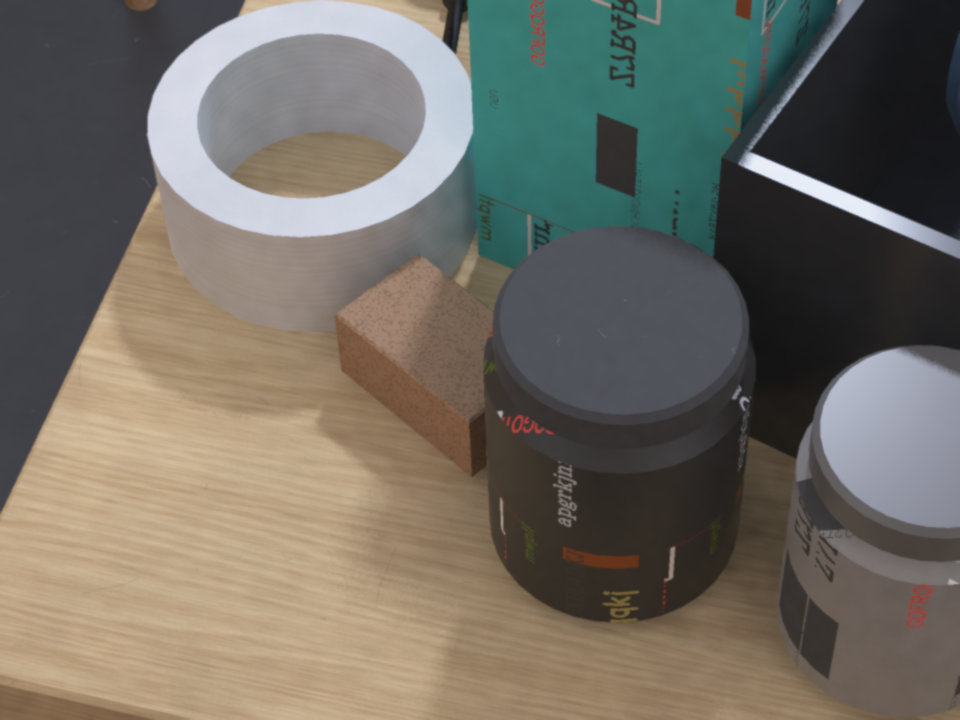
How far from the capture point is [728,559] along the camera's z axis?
0.687 metres

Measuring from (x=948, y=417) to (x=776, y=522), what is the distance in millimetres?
108

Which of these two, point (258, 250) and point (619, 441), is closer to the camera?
point (619, 441)

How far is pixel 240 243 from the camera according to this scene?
0.728 metres

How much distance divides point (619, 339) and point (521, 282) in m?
0.034

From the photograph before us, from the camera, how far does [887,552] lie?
60.0cm

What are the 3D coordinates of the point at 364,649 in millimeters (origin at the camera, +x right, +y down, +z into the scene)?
(-35, 87, 680)

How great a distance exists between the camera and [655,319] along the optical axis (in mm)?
623

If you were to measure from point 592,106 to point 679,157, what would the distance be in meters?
0.031

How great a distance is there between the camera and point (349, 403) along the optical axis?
737 millimetres

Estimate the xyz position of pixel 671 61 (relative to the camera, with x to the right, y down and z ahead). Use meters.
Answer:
(0.055, -0.086, 0.656)

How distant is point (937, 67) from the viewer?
79.0 cm

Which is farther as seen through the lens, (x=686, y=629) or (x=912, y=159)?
(x=912, y=159)

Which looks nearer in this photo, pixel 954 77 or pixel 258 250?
pixel 954 77

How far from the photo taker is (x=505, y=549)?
68.0 cm

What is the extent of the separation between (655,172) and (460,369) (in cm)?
8.6

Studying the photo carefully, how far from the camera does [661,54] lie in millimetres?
656
